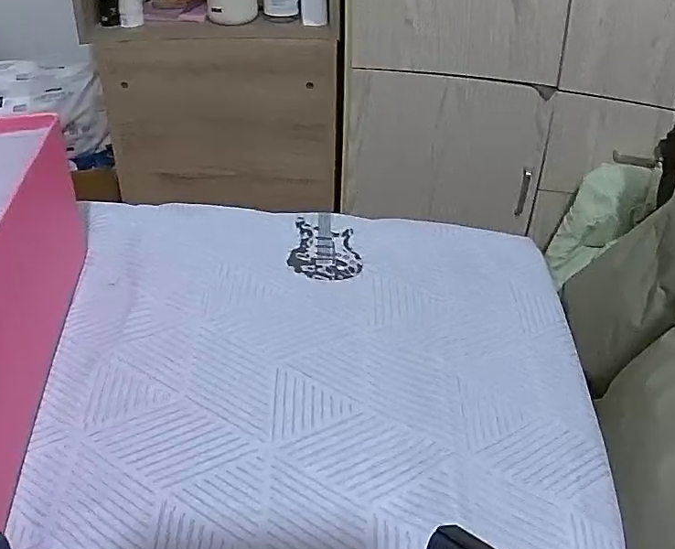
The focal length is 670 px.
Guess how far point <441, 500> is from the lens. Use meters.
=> Looks like 0.324 meters.
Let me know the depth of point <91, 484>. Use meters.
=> The depth is 0.314 meters.
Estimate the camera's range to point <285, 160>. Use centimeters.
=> 135.0 centimeters, roughly.
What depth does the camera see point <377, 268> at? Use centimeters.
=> Its depth is about 47.3 centimeters.
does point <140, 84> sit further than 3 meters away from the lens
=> no
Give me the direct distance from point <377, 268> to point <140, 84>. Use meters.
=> Around 0.951 meters.
